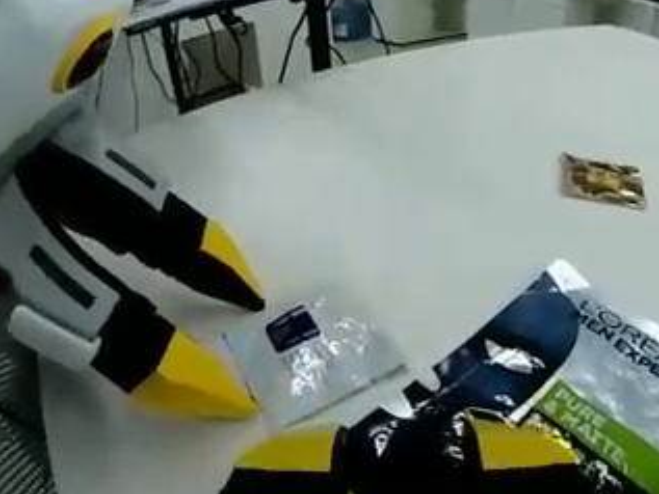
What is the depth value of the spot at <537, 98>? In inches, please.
16.2 inches
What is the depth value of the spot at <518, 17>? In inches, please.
88.7 inches
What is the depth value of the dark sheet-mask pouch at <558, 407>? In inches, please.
5.6 inches
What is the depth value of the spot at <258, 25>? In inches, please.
70.7 inches
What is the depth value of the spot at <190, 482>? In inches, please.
5.8 inches
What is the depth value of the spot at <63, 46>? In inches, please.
3.8 inches
